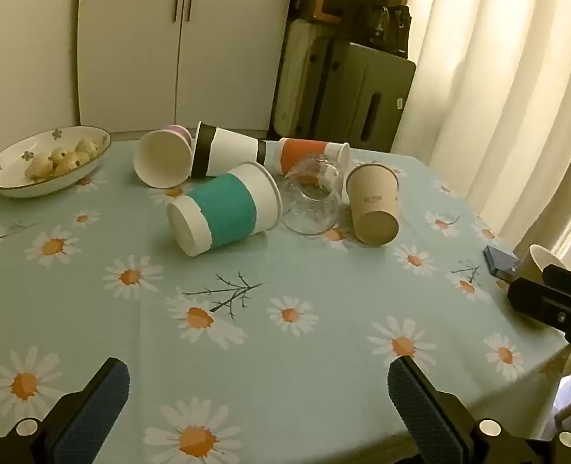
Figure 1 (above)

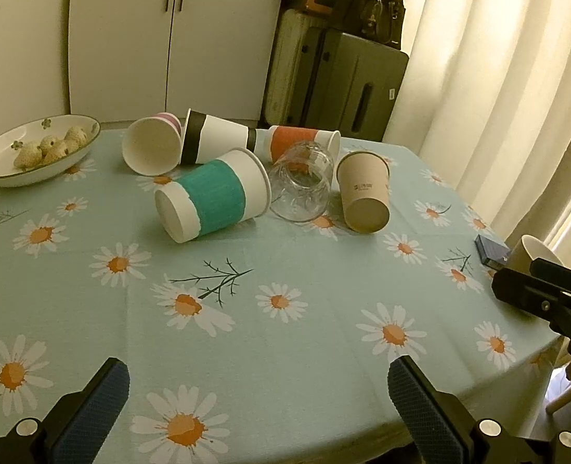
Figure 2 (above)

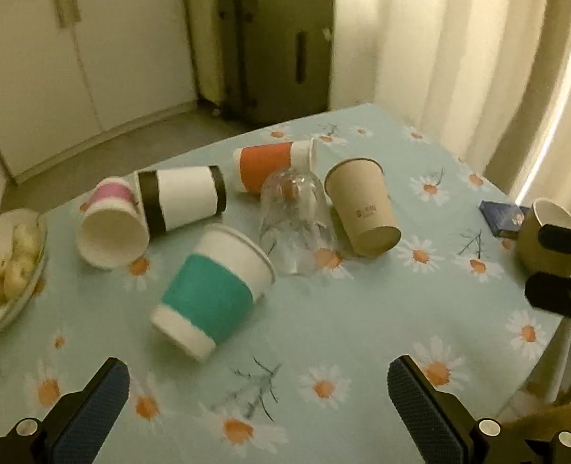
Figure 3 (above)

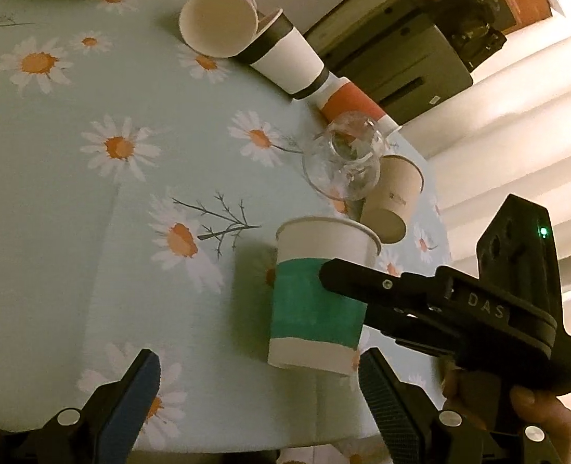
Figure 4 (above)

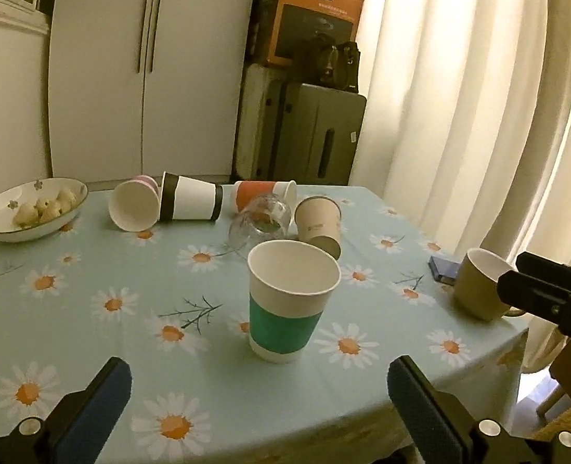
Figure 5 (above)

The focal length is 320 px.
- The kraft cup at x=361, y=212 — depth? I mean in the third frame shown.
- It's about 0.300 metres away.
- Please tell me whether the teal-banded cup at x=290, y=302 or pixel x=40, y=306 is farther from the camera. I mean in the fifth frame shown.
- Pixel x=40, y=306, it's more distant.
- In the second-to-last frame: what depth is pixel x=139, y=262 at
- 0.168 metres from the camera.
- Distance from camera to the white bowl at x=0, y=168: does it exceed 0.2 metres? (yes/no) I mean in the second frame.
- Yes.
